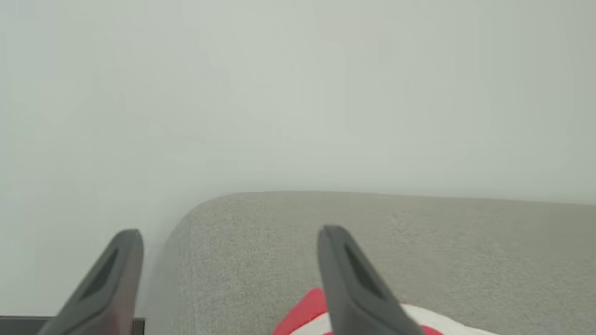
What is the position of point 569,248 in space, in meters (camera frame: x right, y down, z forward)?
(0.260, 0.081, 0.473)

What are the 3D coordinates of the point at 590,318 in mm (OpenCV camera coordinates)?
(220, 116, 366)

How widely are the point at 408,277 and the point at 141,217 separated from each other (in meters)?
0.332

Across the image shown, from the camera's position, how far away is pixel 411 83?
1.744ft

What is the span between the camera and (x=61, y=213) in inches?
19.99

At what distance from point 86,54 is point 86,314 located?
16.51 inches

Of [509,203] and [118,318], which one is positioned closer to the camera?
[118,318]

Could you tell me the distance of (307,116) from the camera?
522mm

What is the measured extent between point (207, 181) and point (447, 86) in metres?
0.288

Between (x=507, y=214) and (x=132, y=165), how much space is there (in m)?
0.419

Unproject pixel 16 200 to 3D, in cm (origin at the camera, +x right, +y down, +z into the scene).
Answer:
(-33.9, 3.6, 48.4)

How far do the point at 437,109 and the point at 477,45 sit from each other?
75 mm

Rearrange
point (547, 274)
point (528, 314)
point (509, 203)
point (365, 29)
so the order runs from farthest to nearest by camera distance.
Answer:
1. point (509, 203)
2. point (365, 29)
3. point (547, 274)
4. point (528, 314)

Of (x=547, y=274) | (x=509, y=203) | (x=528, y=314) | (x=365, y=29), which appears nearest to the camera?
(x=528, y=314)

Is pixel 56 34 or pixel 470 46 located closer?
pixel 56 34

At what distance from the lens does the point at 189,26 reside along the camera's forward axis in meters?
0.441

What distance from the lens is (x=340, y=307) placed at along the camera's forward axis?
87 millimetres

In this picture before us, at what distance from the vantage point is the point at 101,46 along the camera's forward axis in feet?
1.404

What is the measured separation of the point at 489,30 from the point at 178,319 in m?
0.427

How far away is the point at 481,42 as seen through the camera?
523 millimetres

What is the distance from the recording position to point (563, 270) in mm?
427

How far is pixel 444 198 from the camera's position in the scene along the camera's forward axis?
569 mm
